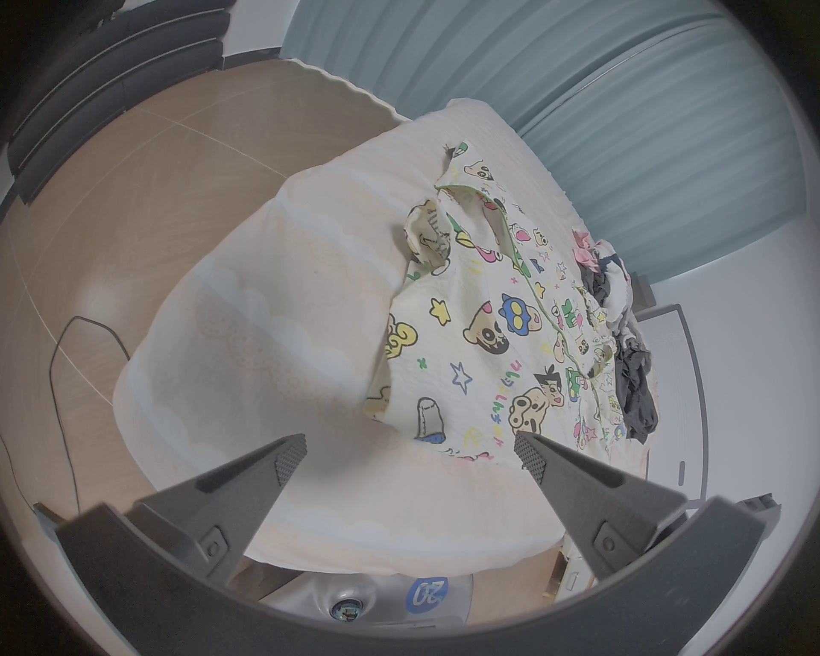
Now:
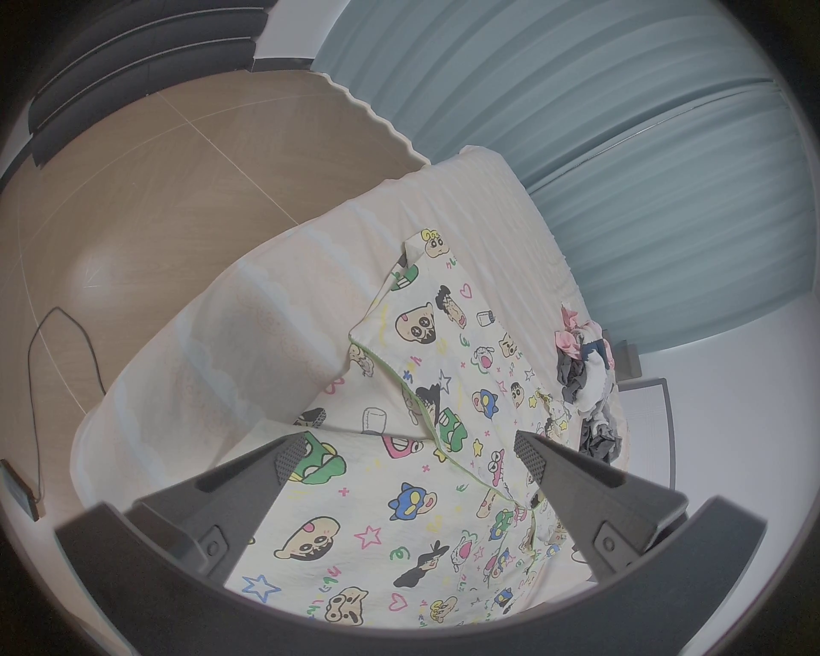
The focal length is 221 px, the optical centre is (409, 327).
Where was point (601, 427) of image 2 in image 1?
[630, 341]
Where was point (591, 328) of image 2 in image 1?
[604, 246]
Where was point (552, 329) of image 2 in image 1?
[569, 247]
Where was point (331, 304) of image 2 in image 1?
[407, 189]
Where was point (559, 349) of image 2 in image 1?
[579, 263]
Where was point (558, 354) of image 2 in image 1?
[580, 268]
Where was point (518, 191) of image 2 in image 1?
[510, 133]
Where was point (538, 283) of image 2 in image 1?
[549, 207]
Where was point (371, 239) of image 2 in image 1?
[417, 153]
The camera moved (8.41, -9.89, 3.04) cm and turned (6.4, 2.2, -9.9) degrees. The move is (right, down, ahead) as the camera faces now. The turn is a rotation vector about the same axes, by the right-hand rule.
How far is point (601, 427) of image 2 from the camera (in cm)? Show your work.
Match in image 1: (630, 341)
Lens distortion: too large to triangulate
Depth by eye ≈ 58.7 cm
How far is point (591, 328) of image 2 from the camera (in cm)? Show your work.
Match in image 1: (604, 246)
Lens distortion: too large to triangulate
Depth by eye ≈ 60.5 cm
